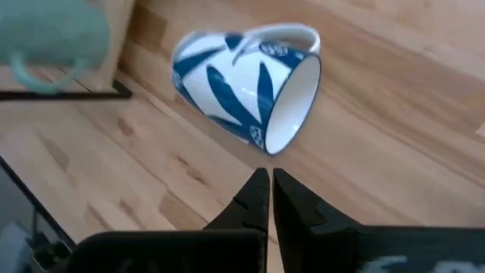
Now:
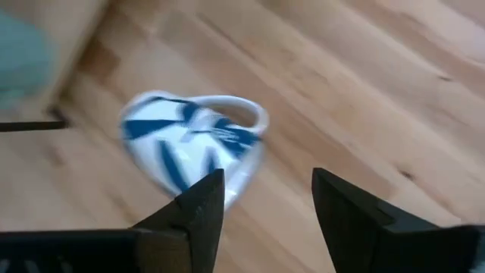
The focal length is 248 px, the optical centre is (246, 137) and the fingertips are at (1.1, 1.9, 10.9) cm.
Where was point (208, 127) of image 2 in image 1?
[256, 46]
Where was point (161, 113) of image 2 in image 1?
[206, 44]
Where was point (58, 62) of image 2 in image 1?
[114, 32]
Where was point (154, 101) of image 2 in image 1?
[199, 38]
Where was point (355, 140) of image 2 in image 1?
[435, 43]
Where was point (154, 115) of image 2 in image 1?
[200, 47]
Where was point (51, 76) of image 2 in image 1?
[110, 45]
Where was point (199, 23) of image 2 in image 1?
out of view
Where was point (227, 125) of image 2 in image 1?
[277, 44]
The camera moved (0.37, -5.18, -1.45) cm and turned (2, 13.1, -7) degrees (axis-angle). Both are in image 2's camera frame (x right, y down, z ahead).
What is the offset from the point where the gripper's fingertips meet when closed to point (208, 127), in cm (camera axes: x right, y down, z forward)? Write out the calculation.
Match in image 1: (256, 46)
Lens distortion: small
Without the rotation = (256, 46) rotated by (-2, -13.1, 7) degrees = (210, 53)
Parallax in y = 53 - 127 = -74 px
Pixels from centre = 53 - 137 = -84 px
Depth = (focal length · move down - pixels from centre · move ahead) / parallax = (248 · (-5.18) - (-84) · (-1.45)) / (-74) = (-1284.64 - 121.8) / (-74) = -1406.44 / (-74) = 19.0 cm
Right of the camera = (x - centre x) · depth / focal length = (208 - 246) · 19.0 / 248 = -2.9 cm
Down from the camera = (y - centre y) · depth / focal length = (127 - 137) · 19.0 / 248 = -0.8 cm
Offset = (right, down, depth) - fingertips = (-2.9, -0.8, 19.0) - (1.1, 1.9, 10.9) = (-4.0, -2.7, 8.1) cm
If I closed now, would that point be between the fingertips? no
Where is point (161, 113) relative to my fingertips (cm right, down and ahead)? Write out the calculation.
Match in image 1: (206, 44)
Lens distortion: small
Without the rotation = (206, 44) rotated by (-2, -13.1, 7) degrees = (158, 41)
Parallax in y = 41 - 113 = -72 px
Pixels from centre = 41 - 137 = -96 px
Depth = (focal length · move down - pixels from centre · move ahead) / parallax = (248 · (-5.18) - (-96) · (-1.45)) / (-72) = (-1284.64 - 139.2) / (-72) = -1423.84 / (-72) = 19.8 cm
Right of the camera = (x - centre x) · depth / focal length = (161 - 246) · 19.8 / 248 = -6.8 cm
Down from the camera = (y - centre y) · depth / focal length = (113 - 137) · 19.8 / 248 = -1.9 cm
Offset = (right, down, depth) - fingertips = (-6.8, -1.9, 19.8) - (1.1, 1.9, 10.9) = (-7.9, -3.8, 8.9) cm
If I closed now, would that point be between the fingertips? no
